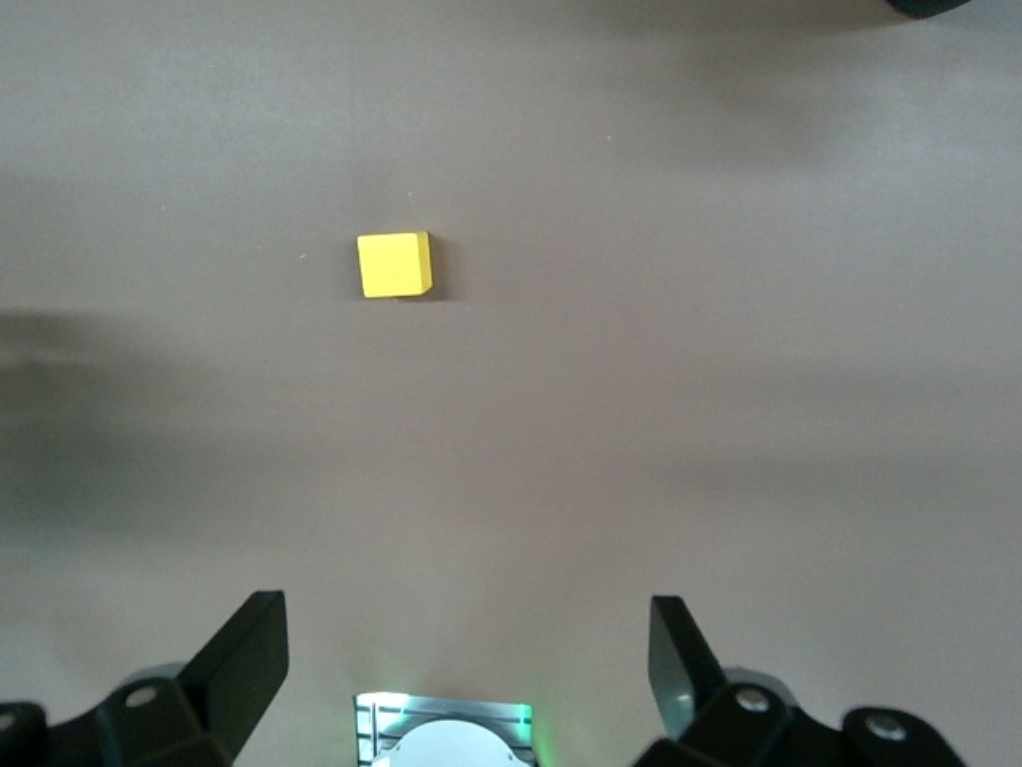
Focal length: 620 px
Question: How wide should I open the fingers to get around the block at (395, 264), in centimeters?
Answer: The estimated width of the block at (395, 264) is 5.7 centimeters.

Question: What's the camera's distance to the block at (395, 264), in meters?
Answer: Looking through the camera, the block at (395, 264) is about 0.502 meters away.

